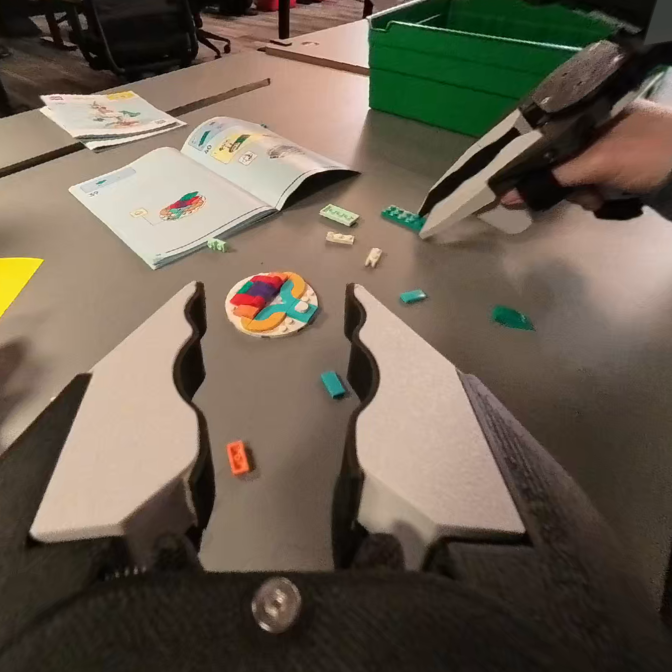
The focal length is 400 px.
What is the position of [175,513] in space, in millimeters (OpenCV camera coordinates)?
(-27, 30, 65)

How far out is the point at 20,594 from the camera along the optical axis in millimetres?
50

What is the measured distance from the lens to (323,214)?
36.0cm

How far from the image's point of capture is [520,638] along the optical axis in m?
0.05

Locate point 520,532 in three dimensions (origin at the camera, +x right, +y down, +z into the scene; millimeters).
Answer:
(28, 30, 67)

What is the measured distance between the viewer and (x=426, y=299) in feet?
0.98

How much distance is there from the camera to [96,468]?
66 millimetres

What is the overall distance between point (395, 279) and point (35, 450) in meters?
0.27

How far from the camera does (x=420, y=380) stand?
0.10m

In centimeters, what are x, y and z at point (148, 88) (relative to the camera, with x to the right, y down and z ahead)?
(-29.2, -38.5, 58.5)

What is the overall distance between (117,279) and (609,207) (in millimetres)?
368

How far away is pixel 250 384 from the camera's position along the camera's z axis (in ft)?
0.76

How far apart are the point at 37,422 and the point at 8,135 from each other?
573 millimetres

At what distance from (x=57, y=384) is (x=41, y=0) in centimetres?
242.8

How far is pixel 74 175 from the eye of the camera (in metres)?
0.38

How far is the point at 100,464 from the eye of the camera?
0.07 m

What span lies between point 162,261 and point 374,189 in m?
0.22
